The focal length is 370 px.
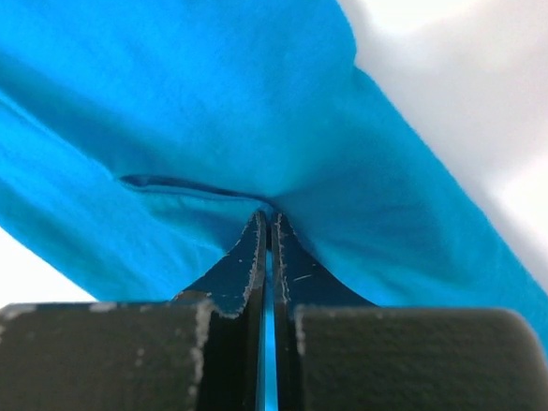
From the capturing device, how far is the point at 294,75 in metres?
0.13

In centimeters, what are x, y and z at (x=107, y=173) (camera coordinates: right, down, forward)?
(-7.5, -1.4, 16.3)

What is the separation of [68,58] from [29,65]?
0.02 meters

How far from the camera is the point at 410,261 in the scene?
0.527 feet

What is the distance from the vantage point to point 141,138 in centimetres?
15.4

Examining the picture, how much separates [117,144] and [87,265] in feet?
0.28

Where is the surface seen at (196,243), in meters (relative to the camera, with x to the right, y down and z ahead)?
(-0.038, 0.019, 0.177)

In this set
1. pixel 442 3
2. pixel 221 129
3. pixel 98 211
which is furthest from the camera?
pixel 98 211

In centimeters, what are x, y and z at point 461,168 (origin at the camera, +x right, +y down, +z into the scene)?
(7.3, -1.4, 14.2)

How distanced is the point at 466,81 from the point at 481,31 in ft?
0.05

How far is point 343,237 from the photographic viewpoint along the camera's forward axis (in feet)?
0.52

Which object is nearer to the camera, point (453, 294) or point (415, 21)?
point (415, 21)

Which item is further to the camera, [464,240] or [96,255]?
[96,255]

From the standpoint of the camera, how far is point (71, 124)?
0.15 meters

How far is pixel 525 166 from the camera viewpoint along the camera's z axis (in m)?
0.14

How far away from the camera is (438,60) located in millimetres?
124

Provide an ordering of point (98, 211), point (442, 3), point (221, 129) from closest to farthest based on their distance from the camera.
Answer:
point (442, 3) < point (221, 129) < point (98, 211)

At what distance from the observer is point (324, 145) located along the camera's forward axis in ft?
0.46

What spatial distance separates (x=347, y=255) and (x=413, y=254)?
0.03m

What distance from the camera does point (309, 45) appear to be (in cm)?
12.3

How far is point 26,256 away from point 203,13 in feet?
0.61

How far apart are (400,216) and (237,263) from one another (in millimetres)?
78
